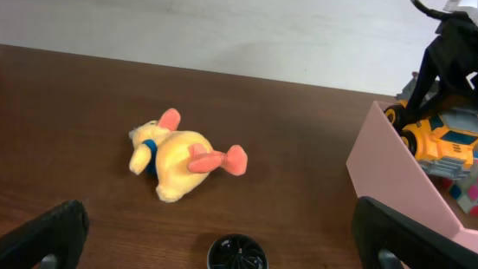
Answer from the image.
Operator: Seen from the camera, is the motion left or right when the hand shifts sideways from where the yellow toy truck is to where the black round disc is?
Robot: Left
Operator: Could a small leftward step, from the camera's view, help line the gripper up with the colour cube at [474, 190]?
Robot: No
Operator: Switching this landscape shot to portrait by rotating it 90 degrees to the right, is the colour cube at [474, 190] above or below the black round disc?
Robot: Below
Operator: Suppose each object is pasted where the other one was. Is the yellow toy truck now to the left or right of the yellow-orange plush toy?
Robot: Left
